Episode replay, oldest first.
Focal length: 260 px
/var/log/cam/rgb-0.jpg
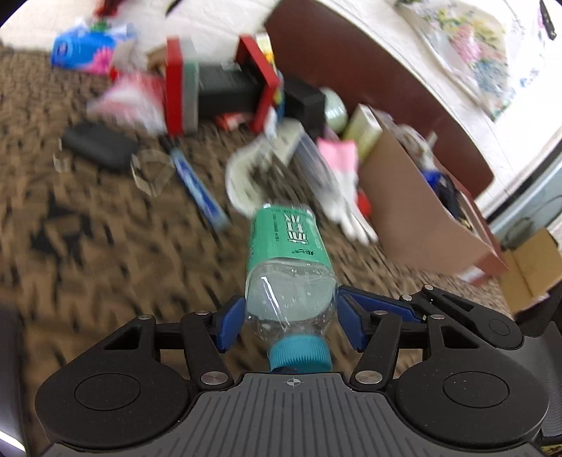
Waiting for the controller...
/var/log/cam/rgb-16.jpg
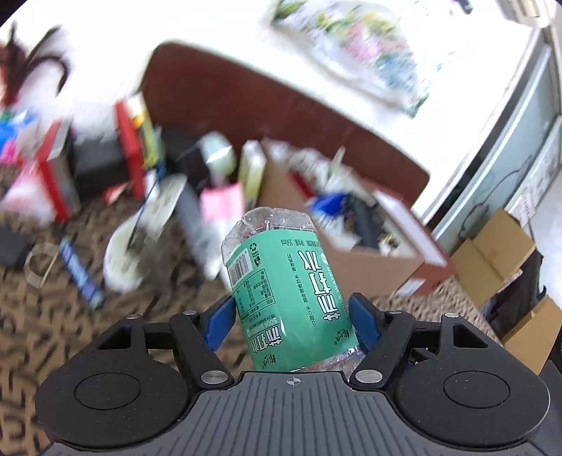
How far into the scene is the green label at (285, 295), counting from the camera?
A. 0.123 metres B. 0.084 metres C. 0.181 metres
A
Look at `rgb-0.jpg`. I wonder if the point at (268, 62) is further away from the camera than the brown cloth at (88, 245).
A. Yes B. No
A
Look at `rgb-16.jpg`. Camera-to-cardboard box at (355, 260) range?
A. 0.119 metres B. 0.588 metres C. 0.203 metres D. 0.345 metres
D
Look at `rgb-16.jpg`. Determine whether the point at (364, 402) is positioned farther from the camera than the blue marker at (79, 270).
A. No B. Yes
A
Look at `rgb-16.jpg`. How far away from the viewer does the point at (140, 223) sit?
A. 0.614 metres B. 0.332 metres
B
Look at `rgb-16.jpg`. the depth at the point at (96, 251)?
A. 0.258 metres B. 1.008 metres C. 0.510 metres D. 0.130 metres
A
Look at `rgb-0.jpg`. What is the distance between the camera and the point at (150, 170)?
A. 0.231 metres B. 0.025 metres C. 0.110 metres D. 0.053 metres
A
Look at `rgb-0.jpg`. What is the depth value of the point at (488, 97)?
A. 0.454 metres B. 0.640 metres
A
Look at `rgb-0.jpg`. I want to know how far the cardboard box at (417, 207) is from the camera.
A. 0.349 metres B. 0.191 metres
A
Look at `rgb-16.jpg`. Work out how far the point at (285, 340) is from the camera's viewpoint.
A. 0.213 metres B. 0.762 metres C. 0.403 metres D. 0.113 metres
D
